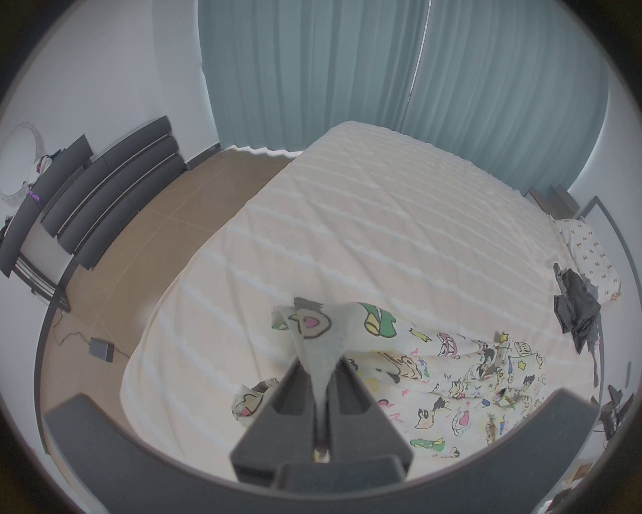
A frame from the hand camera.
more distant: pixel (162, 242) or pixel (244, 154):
Pixel (244, 154).
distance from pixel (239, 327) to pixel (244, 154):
71 inches.
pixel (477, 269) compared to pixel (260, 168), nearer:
Pixel (477, 269).
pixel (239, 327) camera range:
9 inches.
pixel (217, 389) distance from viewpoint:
7 inches.
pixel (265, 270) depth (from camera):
11 inches.
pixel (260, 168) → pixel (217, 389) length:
60 inches.
